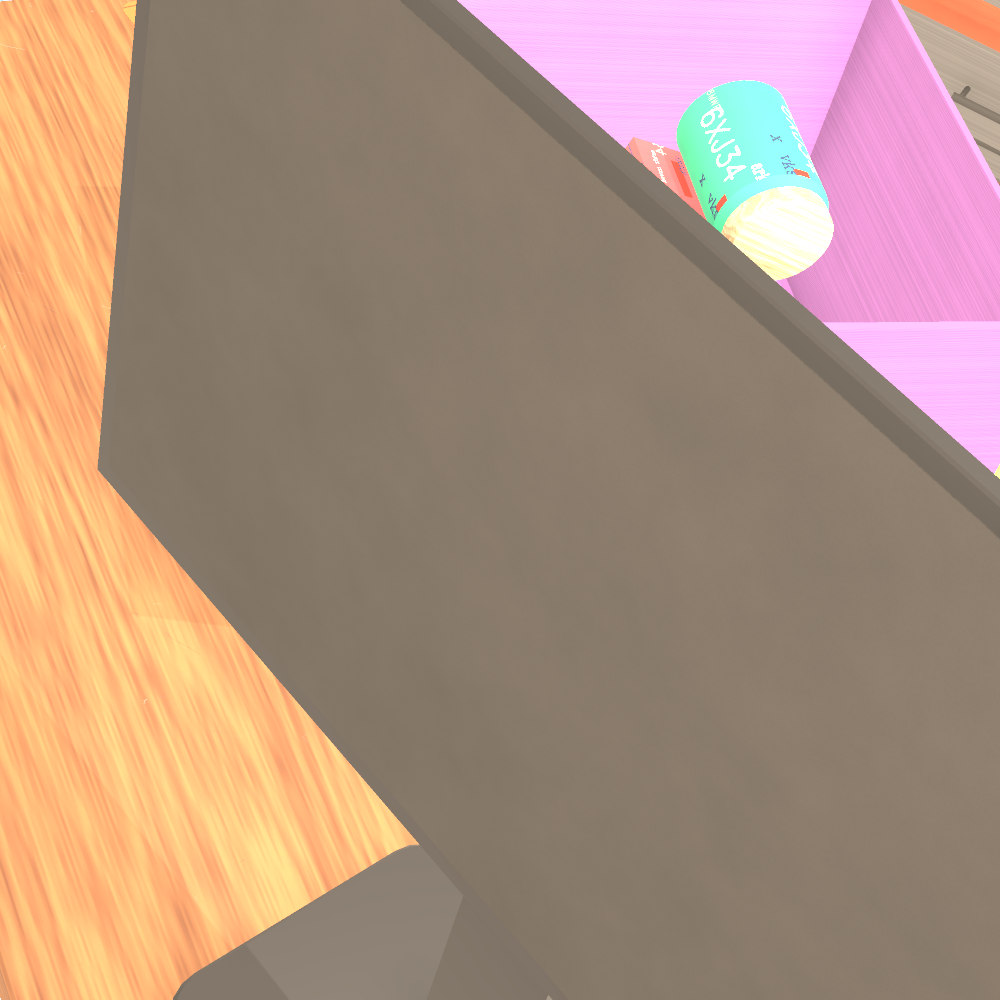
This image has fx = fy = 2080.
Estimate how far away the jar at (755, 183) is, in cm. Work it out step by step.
Actual size: about 11.8 cm
Edges: (713, 88), (795, 273)
Apparent size = sqrt((795 - 713)^2 + (273 - 88)^2) = 202 px
Depth = focal length * actual size / apparent size = 2080 * 11.8 / 202 = 121.5 cm
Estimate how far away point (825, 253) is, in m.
1.324
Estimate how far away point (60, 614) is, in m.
1.086
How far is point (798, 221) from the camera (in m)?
1.148
